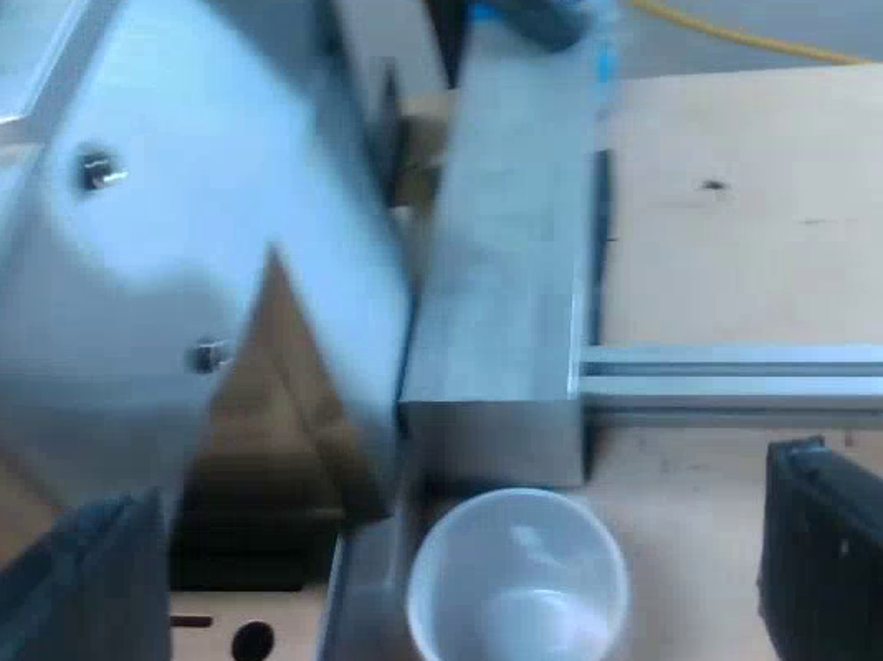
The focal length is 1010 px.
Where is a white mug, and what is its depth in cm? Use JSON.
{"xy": [520, 589], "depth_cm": 42.6}
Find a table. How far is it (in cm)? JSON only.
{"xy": [769, 213], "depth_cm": 58.3}
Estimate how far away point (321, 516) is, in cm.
44.8
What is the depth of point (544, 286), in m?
0.478
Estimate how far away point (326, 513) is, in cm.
44.8
